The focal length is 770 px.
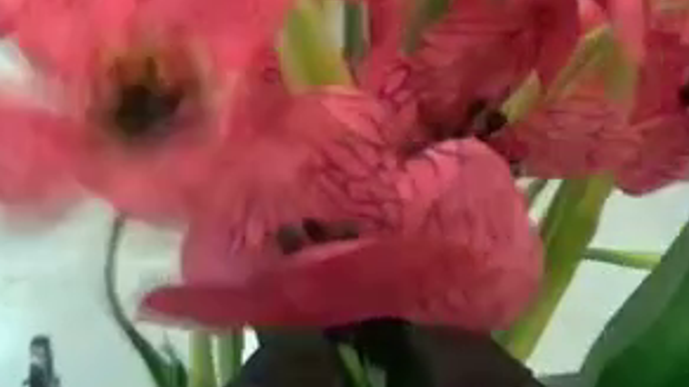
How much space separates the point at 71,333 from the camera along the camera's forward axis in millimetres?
1308

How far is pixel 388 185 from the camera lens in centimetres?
9.4

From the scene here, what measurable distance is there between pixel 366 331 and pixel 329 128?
1.01 inches

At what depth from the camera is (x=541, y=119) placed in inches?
4.41

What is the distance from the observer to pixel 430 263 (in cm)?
9.3

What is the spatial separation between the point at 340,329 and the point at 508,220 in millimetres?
25

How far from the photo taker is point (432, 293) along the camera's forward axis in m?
0.093

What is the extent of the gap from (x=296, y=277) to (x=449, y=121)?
0.111 feet

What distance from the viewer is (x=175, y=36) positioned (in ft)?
0.357

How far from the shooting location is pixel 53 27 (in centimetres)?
10.8

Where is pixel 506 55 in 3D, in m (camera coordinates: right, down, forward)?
(0.023, -0.020, 0.111)

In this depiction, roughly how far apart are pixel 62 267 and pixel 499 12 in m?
1.410

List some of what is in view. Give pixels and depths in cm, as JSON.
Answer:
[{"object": "red blossoms", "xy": [331, 218], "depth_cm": 9.5}]

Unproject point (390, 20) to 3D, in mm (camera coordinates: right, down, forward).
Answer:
(7, -25, 112)

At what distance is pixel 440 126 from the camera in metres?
0.110
